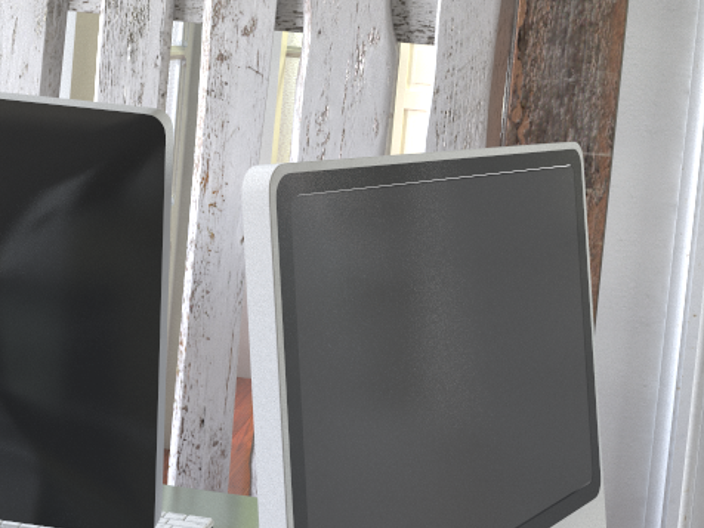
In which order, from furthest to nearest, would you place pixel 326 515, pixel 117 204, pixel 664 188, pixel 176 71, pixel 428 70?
1. pixel 428 70
2. pixel 176 71
3. pixel 664 188
4. pixel 117 204
5. pixel 326 515

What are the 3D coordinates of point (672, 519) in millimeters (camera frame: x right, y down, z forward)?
(535, 423, 2240)

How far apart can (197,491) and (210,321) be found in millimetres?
785

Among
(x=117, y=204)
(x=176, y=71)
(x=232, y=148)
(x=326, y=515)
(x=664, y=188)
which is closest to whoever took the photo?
(x=326, y=515)

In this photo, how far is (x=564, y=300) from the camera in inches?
46.7

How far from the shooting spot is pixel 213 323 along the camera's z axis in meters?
2.38

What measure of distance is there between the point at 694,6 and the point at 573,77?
23 centimetres

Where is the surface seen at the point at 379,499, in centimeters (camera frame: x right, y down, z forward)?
(2, 16, 94)

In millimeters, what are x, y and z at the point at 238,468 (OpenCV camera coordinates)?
(-321, 575, 3856)

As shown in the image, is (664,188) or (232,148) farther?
(232,148)

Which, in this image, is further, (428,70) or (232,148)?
(428,70)

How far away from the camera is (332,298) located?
888mm

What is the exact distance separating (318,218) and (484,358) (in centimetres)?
25

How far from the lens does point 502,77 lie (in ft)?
7.34

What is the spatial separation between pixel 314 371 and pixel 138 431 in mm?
424

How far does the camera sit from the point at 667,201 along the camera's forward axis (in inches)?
85.6

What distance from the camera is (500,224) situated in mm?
1088

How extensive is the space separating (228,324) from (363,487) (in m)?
1.48

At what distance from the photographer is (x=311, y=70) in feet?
7.47

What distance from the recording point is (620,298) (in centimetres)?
222

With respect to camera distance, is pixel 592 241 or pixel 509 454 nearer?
pixel 509 454

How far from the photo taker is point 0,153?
1.17 m

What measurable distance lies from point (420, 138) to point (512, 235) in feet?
15.4
